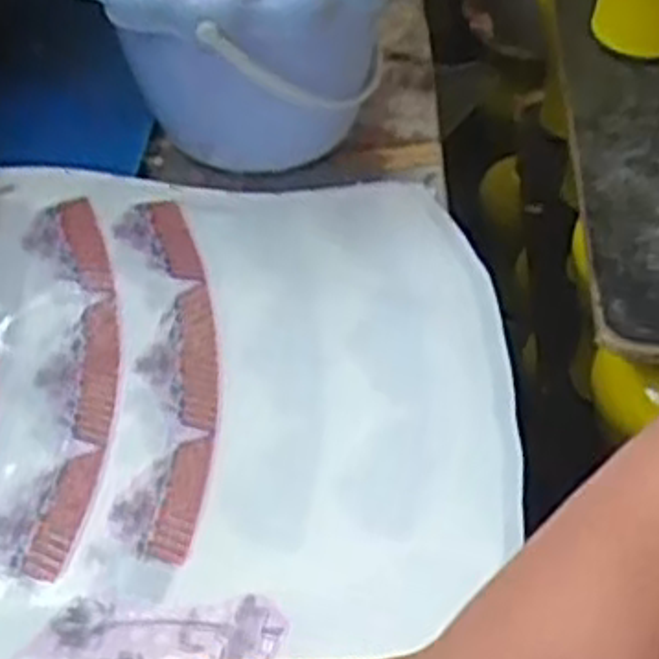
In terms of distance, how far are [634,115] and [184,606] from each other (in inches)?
20.08

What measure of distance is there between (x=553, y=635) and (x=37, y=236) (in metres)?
0.37

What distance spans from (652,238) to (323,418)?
0.29 metres

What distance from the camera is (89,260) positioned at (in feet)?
1.79

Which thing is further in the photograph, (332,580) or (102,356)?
(102,356)

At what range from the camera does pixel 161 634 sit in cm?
41.0

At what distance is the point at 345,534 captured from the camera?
44.9 centimetres

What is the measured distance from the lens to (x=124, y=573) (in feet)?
1.43

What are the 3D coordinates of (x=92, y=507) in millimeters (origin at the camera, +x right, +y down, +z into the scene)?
(-92, 71, 457)

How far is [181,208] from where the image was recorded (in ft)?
1.90

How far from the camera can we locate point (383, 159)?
2.043ft

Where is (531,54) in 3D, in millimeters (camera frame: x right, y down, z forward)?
(238, -320, 1340)

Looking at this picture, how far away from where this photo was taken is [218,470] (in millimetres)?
471

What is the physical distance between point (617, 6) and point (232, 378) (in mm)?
579

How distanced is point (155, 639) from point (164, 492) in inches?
2.83

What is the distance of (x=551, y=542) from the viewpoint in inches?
11.80

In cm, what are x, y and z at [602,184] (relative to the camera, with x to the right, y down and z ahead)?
(17.6, -9.2, 71.9)

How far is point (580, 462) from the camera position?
94.5cm

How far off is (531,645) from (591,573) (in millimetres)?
29
